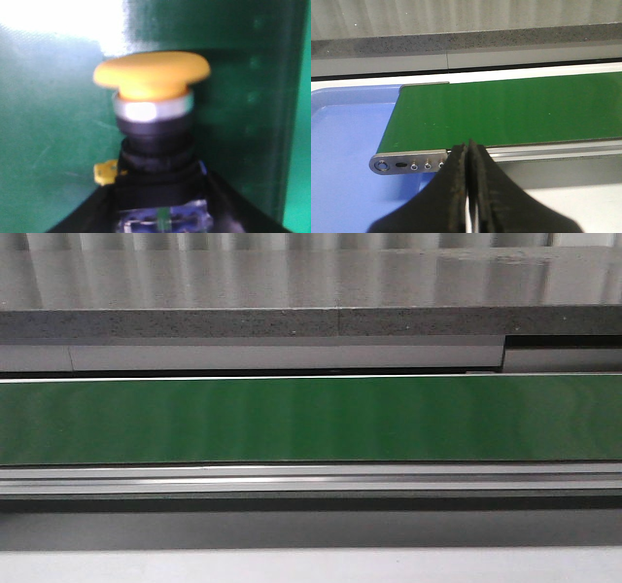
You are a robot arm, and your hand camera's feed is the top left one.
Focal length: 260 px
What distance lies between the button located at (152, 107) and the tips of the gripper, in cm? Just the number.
5.2
